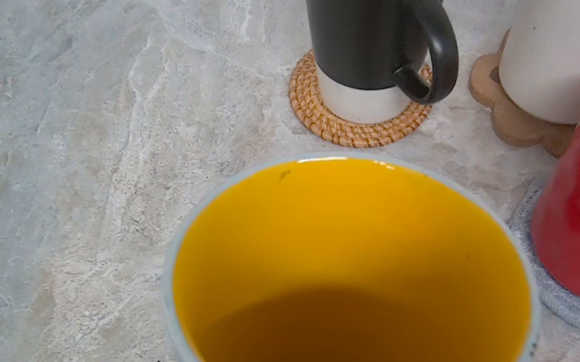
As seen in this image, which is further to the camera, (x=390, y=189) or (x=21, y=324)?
(x=21, y=324)

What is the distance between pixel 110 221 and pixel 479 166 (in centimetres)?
24.8

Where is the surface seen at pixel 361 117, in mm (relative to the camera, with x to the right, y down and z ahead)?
(50, -38, 322)

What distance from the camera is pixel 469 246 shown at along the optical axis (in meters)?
0.10

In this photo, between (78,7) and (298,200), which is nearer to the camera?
(298,200)

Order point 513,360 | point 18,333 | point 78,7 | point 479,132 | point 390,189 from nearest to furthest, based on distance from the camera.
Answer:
1. point 513,360
2. point 390,189
3. point 18,333
4. point 479,132
5. point 78,7

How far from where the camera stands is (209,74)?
379 millimetres

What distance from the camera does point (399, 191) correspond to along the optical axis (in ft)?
0.36

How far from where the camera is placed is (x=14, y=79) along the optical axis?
39.4 cm

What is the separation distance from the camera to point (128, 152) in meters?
0.34

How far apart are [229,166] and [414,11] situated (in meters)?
0.15

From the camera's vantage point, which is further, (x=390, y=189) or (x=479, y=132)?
(x=479, y=132)

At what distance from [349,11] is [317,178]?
0.17m

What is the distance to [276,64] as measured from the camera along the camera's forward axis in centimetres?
38.0

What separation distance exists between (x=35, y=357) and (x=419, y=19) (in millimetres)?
270

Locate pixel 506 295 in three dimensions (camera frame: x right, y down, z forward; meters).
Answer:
(0.045, 0.023, 0.089)

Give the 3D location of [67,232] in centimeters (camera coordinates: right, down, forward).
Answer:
(-14.3, 3.3, 30.1)

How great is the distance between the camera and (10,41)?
0.42 m

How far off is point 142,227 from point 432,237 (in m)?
0.23

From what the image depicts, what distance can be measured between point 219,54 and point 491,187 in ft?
0.77

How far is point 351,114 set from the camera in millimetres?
322

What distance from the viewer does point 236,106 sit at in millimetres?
356

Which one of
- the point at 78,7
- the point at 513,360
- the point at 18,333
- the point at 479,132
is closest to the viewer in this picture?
the point at 513,360
